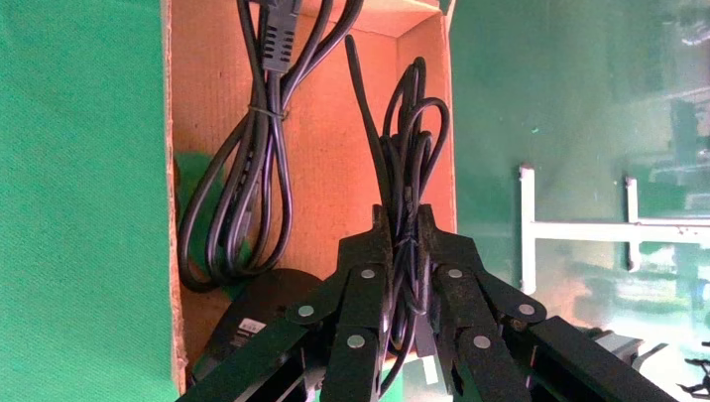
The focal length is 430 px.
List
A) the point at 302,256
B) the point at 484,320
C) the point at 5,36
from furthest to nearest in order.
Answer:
1. the point at 302,256
2. the point at 5,36
3. the point at 484,320

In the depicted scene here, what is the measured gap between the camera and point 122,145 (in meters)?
0.240

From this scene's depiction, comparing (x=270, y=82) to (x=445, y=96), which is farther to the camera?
(x=445, y=96)

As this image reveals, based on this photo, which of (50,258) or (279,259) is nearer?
(50,258)

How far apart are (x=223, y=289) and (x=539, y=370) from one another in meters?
0.209

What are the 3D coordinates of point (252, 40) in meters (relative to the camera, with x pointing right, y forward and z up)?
(-0.053, 0.231, 0.084)

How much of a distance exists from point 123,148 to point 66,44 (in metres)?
0.057

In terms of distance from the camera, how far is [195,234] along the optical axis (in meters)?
0.254

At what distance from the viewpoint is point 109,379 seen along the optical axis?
230mm

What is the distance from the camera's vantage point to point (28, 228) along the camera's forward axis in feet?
0.705

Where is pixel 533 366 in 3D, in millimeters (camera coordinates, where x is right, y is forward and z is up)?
(40, 93, -37)

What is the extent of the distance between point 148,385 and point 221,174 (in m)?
0.125

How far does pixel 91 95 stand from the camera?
23.3 cm

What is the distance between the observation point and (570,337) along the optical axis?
0.088 m

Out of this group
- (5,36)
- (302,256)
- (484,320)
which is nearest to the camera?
(484,320)

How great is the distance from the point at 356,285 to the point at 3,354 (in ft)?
0.656

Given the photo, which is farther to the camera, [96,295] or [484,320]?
[96,295]

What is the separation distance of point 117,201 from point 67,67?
72mm

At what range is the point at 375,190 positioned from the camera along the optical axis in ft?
1.093

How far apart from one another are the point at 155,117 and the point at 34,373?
0.143m

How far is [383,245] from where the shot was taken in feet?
0.419

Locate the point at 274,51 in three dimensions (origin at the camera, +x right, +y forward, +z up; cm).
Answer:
(-4.1, 22.6, 7.7)

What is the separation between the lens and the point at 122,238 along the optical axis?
238 mm
